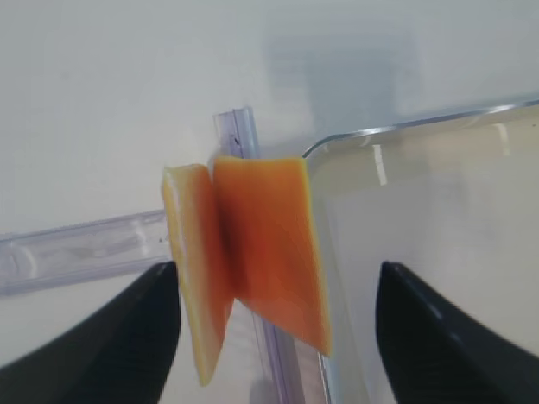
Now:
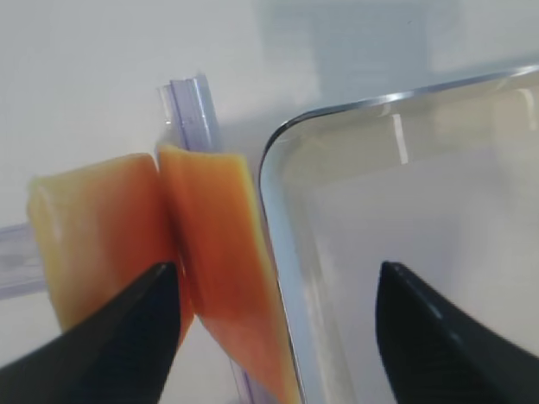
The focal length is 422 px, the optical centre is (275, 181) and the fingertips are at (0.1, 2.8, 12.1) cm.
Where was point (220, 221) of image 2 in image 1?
[278, 211]
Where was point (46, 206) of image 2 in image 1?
[172, 188]
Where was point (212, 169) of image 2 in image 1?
[275, 170]
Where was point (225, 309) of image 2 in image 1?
[275, 288]
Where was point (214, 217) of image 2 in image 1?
[272, 208]
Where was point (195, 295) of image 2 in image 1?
[239, 282]
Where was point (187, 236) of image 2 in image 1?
[240, 229]
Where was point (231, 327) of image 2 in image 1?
[277, 301]
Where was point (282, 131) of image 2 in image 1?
[312, 149]
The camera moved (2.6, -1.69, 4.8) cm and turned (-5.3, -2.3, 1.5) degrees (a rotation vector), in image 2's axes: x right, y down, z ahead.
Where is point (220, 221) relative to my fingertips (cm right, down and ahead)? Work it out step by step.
In image 1: (278, 211)
Lens distortion: small
With the camera's turn undone = (278, 211) rotated by (5.3, 2.3, -1.5) degrees = (295, 172)
Shift in x = 295 - 220 = 75 px
Pixels from centre = 295 - 275 = 20 px
Depth = (focal length · move right - pixels from centre · move ahead) / shift = (422 · 2.6 - 20 · 4.8) / 75 = (1097.2 - 96) / 75 = 1001.2 / 75 = 13.3 cm
Right of the camera = (x - centre x) · depth / focal length = (220 - 275) · 13.3 / 422 = -1.7 cm
Down from the camera = (y - centre y) · depth / focal length = (221 - 181) · 13.3 / 422 = 1.3 cm
Offset = (right, down, depth) - fingertips = (-1.7, 1.3, 13.3) - (0.1, 2.8, 12.1) = (-1.8, -1.5, 1.2) cm
Is that point where the fingertips would close? no
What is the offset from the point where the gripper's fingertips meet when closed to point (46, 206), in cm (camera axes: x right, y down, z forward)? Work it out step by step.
In image 1: (172, 188)
Lens distortion: small
With the camera's turn undone = (172, 188) rotated by (5.3, 2.3, -1.5) degrees = (189, 151)
Shift in x = 189 - 46 = 143 px
Pixels from centre = 189 - 275 = -86 px
Depth = (focal length · move right - pixels from centre · move ahead) / shift = (422 · 2.6 - (-86) · 4.8) / 143 = (1097.2 - (-412.8)) / 143 = 1510 / 143 = 10.6 cm
Right of the camera = (x - centre x) · depth / focal length = (46 - 275) · 10.6 / 422 = -5.8 cm
Down from the camera = (y - centre y) · depth / focal length = (206 - 181) · 10.6 / 422 = 0.6 cm
Offset = (right, down, depth) - fingertips = (-5.8, 0.6, 10.6) - (0.1, 2.8, 12.1) = (-5.9, -2.2, -1.5) cm
Is that point where the fingertips would close? no
